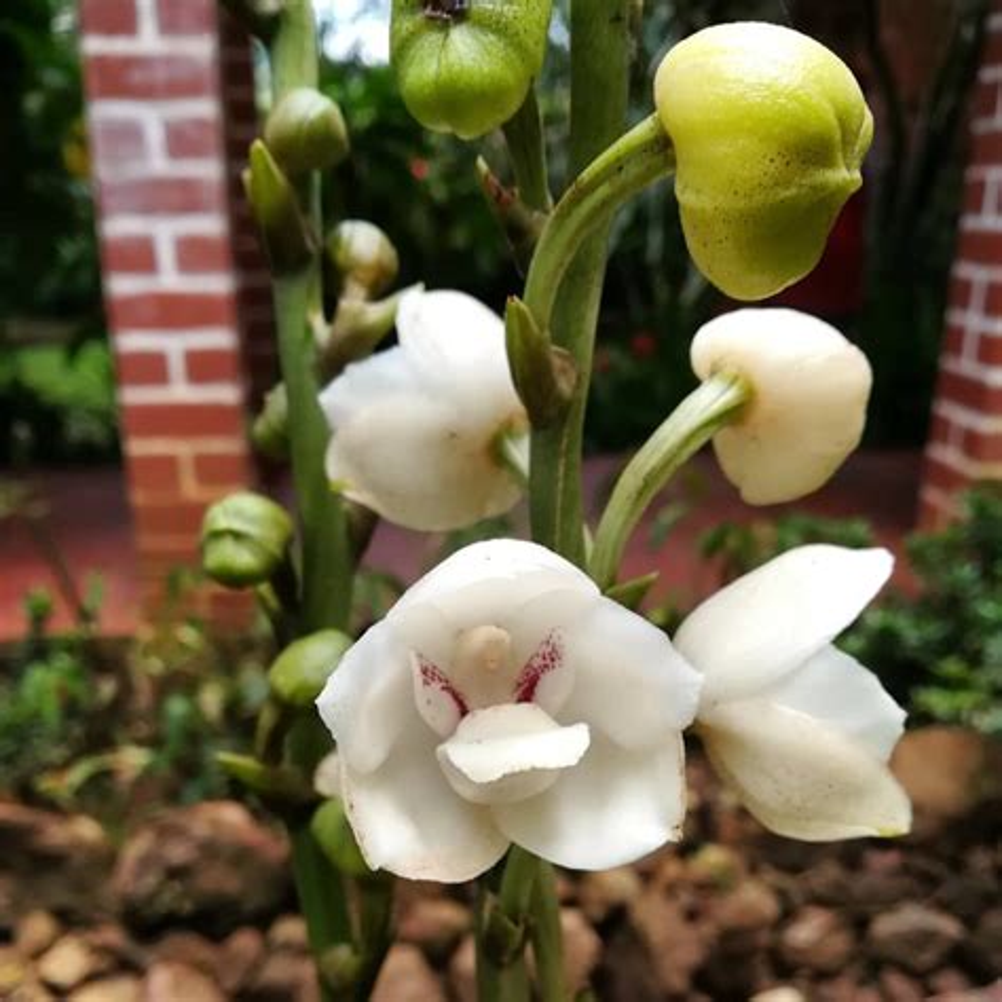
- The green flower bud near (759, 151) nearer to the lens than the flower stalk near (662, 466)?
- yes
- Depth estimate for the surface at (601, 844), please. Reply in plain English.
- 0.234 m from the camera.
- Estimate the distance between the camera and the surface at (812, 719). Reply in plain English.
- 0.249 m.
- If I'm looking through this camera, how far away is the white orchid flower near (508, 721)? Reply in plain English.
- It's roughly 0.239 m from the lens.
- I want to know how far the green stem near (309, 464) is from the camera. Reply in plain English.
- I'd say 0.296 m.
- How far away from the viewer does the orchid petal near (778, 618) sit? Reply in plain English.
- About 0.247 m.
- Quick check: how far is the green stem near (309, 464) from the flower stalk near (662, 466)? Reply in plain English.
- Around 0.065 m.
